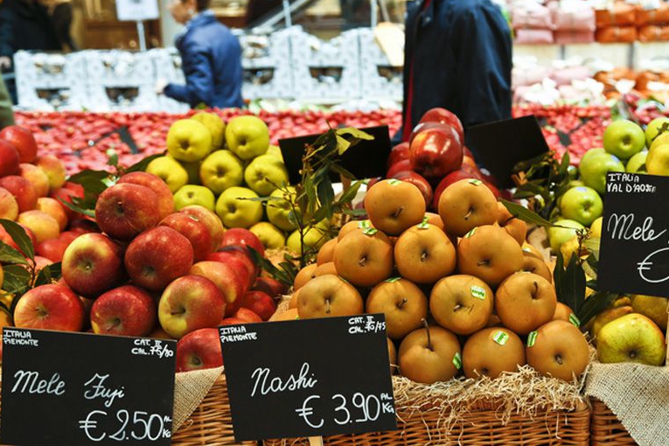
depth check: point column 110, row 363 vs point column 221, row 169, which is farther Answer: point column 221, row 169
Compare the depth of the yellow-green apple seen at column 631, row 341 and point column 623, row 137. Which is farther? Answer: point column 623, row 137
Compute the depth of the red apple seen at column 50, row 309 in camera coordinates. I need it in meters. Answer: 1.28 m
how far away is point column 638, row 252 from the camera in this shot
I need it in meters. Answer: 1.20 m
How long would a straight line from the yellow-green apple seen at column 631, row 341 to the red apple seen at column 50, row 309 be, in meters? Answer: 0.66 m
